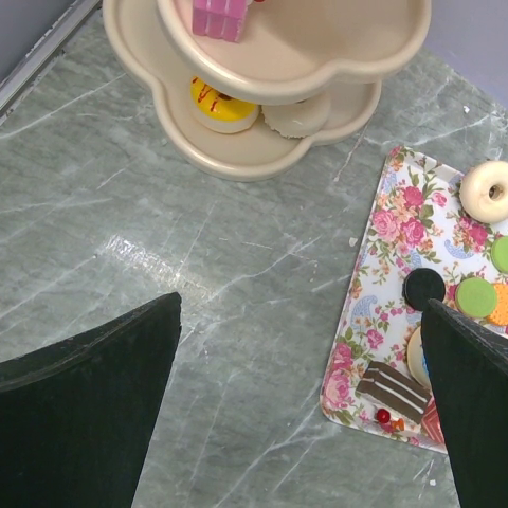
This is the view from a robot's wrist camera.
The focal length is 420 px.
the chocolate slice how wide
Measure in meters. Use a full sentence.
The estimated width of the chocolate slice is 0.033m.

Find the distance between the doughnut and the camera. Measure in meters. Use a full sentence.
The doughnut has a depth from the camera of 0.471m.

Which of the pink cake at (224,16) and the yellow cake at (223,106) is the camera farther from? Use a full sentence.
Depth comparison of the pink cake at (224,16) and the yellow cake at (223,106): the farther is the yellow cake.

